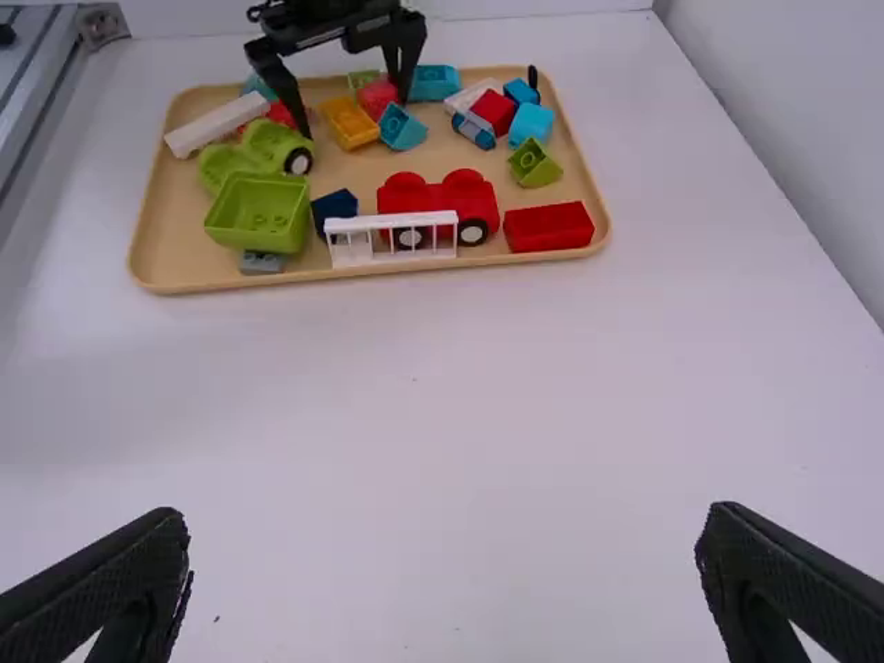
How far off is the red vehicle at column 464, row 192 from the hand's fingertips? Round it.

37 centimetres

